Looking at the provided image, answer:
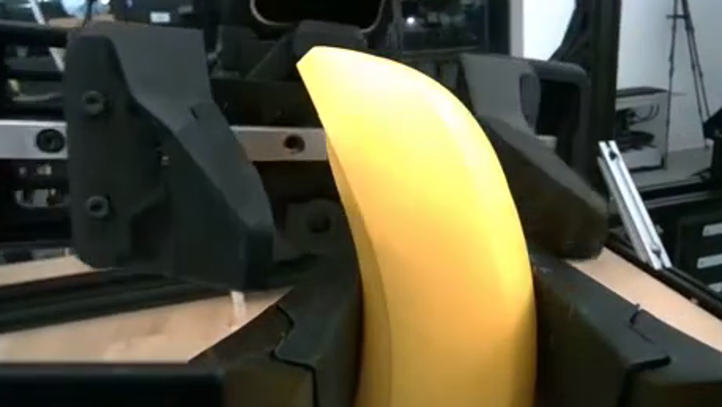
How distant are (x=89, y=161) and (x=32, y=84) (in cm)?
3.7

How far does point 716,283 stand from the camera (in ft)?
2.067

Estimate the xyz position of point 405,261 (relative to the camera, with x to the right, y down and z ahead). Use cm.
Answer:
(0.7, 0.9, 8.2)

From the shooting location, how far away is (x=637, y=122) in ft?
10.424

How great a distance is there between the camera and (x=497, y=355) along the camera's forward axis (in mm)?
80

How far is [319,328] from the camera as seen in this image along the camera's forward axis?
6.9 cm

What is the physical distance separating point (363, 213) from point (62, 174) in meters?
0.103

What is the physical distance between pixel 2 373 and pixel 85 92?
104 millimetres

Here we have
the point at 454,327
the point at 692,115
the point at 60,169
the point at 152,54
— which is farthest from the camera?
the point at 692,115

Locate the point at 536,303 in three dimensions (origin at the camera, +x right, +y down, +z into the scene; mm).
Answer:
(29, 17, 84)

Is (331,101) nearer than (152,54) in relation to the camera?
Yes

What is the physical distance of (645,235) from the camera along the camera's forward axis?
0.514 meters

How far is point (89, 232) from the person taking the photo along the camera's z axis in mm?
125

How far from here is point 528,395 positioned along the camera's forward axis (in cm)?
8.4

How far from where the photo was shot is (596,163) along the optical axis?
563mm

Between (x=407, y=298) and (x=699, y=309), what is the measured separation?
18.10 inches

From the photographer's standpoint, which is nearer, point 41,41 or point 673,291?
point 41,41

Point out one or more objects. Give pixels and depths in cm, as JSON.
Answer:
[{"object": "banana", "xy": [427, 251], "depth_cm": 8.2}]
